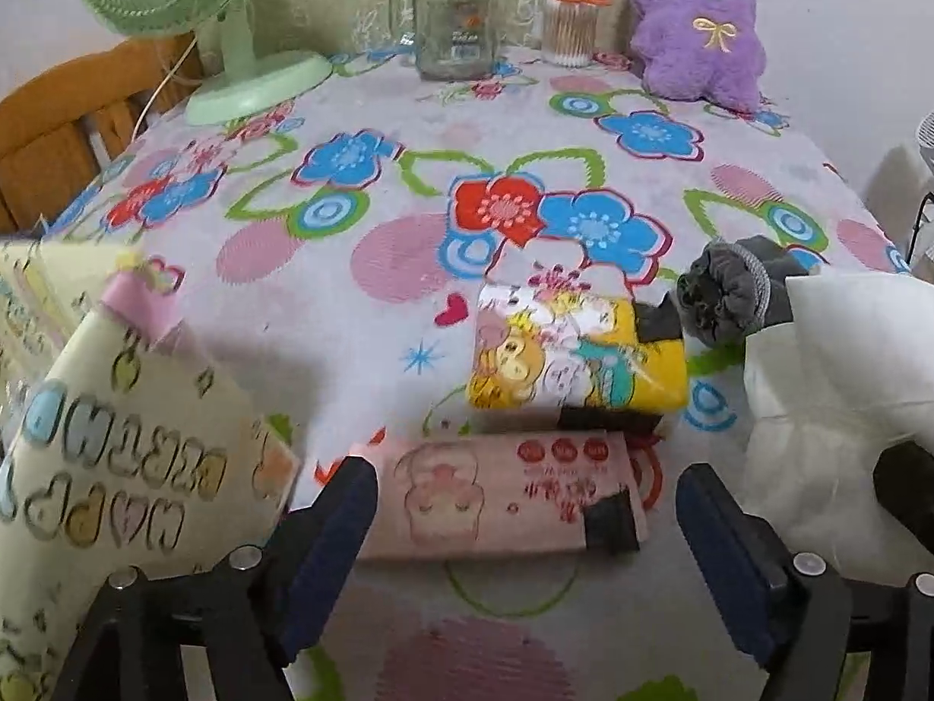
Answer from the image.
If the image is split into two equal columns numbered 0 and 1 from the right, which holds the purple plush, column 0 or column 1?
Column 0.
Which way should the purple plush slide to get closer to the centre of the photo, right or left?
Left.
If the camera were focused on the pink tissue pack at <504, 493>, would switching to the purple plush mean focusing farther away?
Yes.
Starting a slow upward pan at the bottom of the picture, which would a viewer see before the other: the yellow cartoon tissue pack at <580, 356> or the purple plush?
The yellow cartoon tissue pack.
